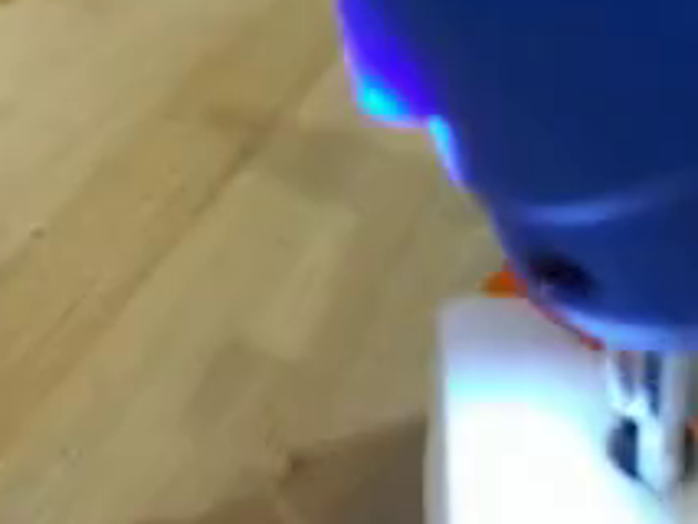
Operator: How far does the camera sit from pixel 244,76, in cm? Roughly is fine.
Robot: It's about 50 centimetres away.
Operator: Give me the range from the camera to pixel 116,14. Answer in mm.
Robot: Its depth is about 519 millimetres.
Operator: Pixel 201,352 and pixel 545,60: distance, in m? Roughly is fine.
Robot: I'd say 0.28 metres.
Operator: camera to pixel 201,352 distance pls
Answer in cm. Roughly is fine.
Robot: Looks like 38 centimetres.
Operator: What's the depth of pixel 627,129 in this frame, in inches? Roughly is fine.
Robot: 5 inches.
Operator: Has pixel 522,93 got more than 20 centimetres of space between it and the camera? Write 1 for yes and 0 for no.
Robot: 0
